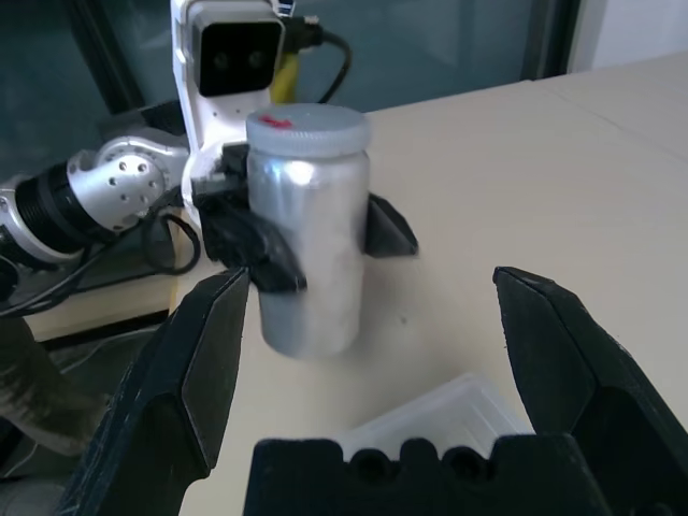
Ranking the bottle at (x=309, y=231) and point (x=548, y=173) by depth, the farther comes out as point (x=548, y=173).
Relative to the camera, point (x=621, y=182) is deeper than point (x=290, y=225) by 0.264 m.
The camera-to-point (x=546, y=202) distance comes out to 0.440 m.
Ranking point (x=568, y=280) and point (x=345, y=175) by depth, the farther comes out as point (x=568, y=280).
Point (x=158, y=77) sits 0.867 m from the camera.
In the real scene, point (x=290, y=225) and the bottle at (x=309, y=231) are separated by 0.008 m, point to point.
